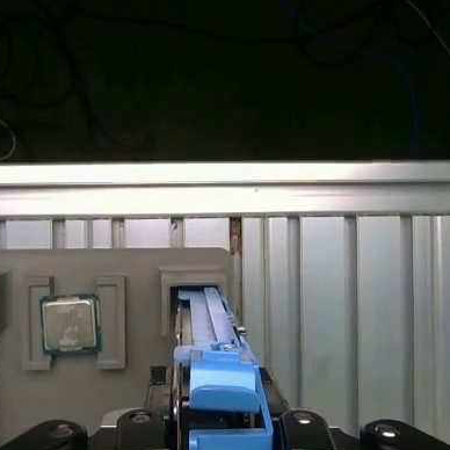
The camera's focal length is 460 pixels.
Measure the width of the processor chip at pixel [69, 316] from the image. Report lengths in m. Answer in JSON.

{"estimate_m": 0.035}

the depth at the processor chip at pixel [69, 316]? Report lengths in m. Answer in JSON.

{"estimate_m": 0.288}

